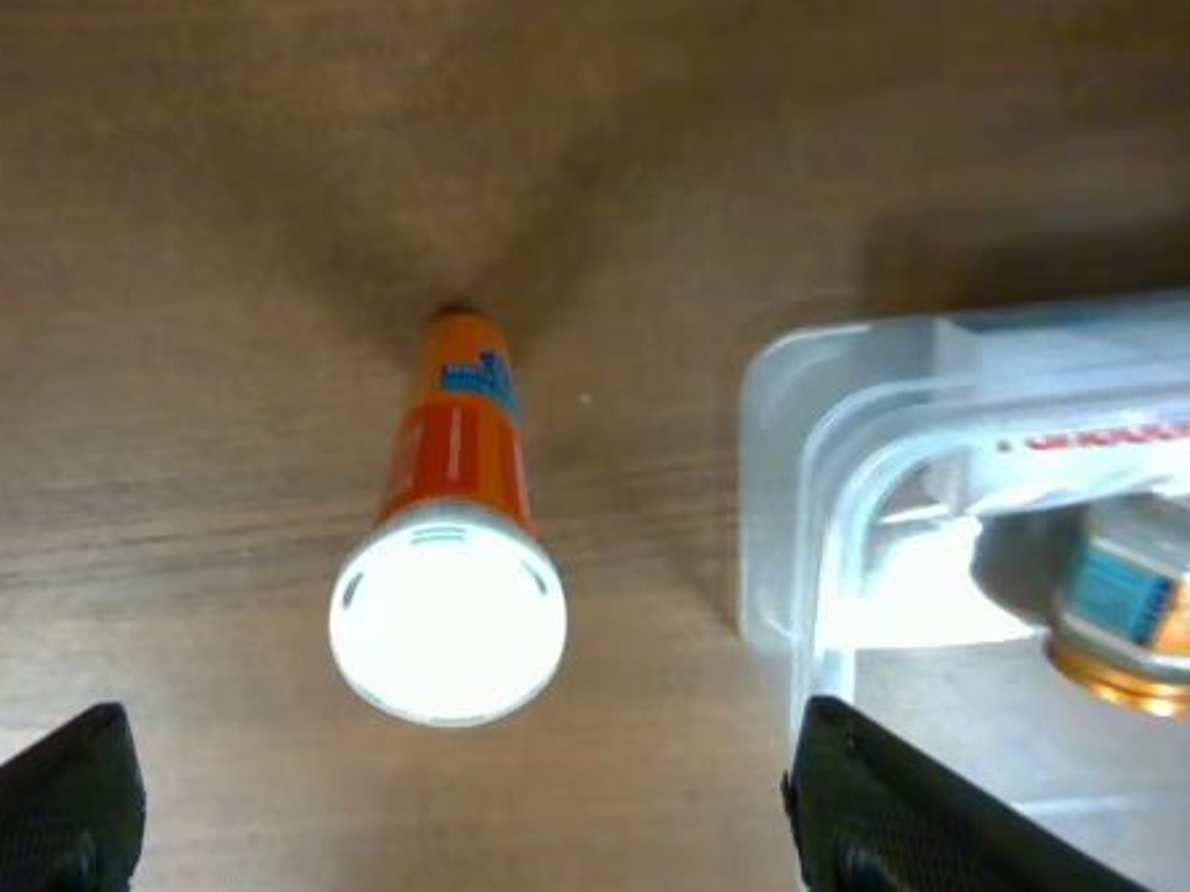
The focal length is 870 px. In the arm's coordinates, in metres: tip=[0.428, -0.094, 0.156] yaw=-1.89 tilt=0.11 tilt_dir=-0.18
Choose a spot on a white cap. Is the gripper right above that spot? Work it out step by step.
White cap: at (451, 600)
Going straight down, the gripper lands at: (470, 598)
Gap right in the image ≈ -0.003 m
Gap up in the image ≈ -0.001 m
Image right, in the arm's axes = (cos(yaw), sin(yaw)) = (cos(-1.89), sin(-1.89)) = (-0.314, -0.949)
Image up, in the arm's axes = (-sin(yaw), cos(yaw)) = (0.949, -0.314)
Move = gap right * image right + gap up * image up = -0.003 * (-0.314, -0.949) + (-0.001) * (0.949, -0.314) = (0.000, 0.003) m
Goal = tip + move = (0.428, -0.094) + (0.000, 0.003) = (0.428, -0.091) m
Length of the move = sqrt(0.000^2 + 0.003^2) = 0.003 m
Lined up (within 0.02 m)? 0.003 < 0.02, so yes
